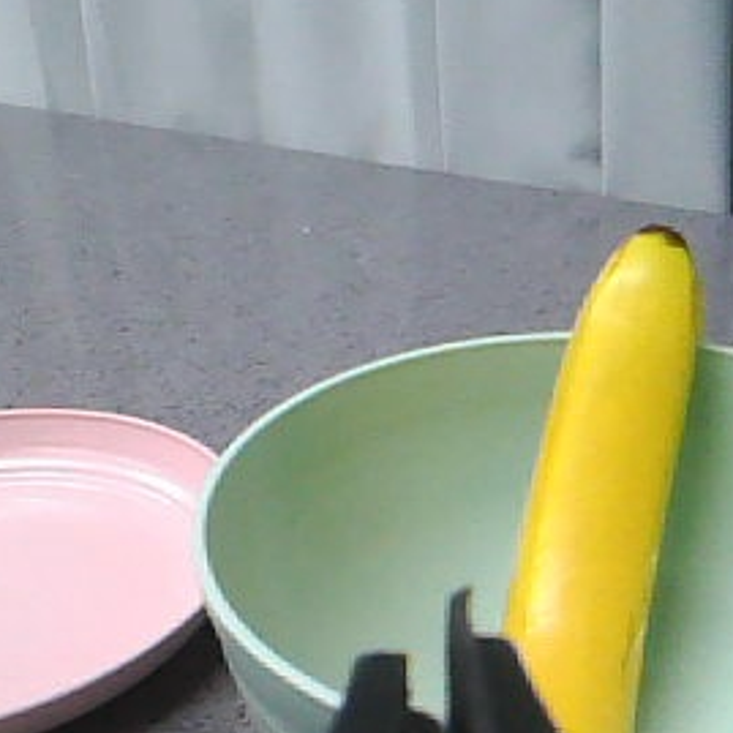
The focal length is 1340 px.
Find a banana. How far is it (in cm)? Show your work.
Position in the image: (619, 407)
Edges: (534, 475), (668, 496)
Size in pixels = sqrt((668 - 534)**2 + (496 - 475)**2) = 136 px
True size ~ 3.8 cm
Depth = focal length * true size / size in pixels = 1340 * 3.8 / 136 = 37.4 cm
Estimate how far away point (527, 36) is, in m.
0.836
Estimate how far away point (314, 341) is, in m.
0.666
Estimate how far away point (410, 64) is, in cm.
89.2
